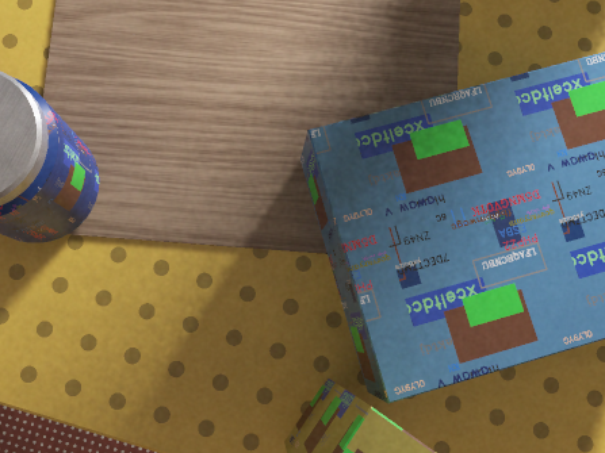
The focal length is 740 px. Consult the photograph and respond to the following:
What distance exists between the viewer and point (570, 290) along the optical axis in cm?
40.9

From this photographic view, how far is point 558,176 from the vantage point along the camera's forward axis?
0.42 meters

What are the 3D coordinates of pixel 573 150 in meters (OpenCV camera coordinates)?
(0.154, -0.043, 0.420)

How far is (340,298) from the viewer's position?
18.69 inches

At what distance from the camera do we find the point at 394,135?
1.361ft

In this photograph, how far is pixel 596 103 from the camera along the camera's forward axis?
425mm

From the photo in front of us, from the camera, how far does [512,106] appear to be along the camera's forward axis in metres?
0.42

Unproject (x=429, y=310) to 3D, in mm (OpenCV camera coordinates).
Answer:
(69, 45, 402)

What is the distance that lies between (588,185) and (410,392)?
153mm

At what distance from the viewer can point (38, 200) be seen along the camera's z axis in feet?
1.24

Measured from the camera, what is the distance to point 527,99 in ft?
1.39

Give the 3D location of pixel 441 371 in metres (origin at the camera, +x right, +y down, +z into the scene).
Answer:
(0.075, 0.077, 0.398)

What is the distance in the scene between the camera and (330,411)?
372 millimetres
